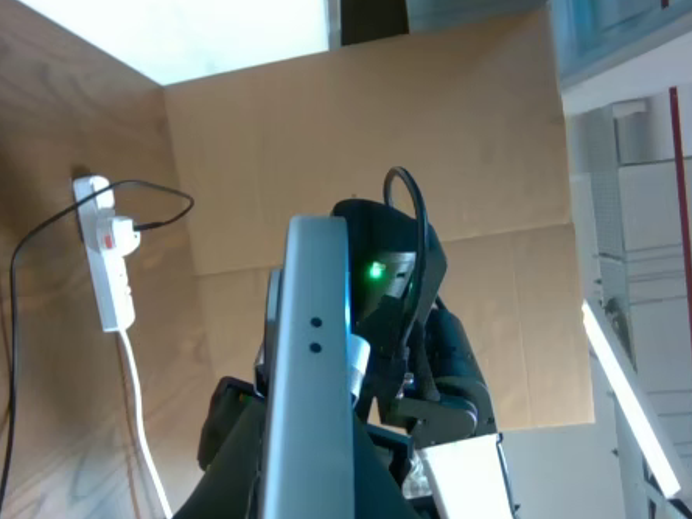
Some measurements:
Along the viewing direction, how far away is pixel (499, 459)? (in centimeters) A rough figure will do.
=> Roughly 36 cm from the viewpoint.
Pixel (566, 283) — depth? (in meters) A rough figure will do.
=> Pixel (566, 283) sits about 1.09 m away.
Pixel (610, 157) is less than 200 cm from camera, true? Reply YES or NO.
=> NO
